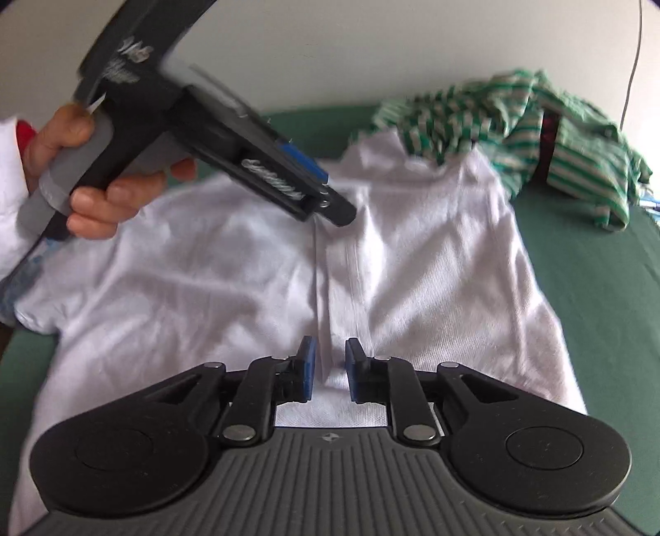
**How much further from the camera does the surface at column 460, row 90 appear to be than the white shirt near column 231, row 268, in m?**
Roughly 0.101 m.

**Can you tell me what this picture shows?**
A hand holds a black and grey gripper device over a white garment spread on a green surface, with a crumpled striped cloth behind it and another black gripper in the foreground.

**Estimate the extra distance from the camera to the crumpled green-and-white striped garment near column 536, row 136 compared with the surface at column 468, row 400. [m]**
By about 0.188 m.

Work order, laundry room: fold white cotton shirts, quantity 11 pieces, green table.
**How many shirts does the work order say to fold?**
11 pieces

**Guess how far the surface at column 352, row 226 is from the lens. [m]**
Approximately 0.243 m.

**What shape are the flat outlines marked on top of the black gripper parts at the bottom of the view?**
Round, like ovals

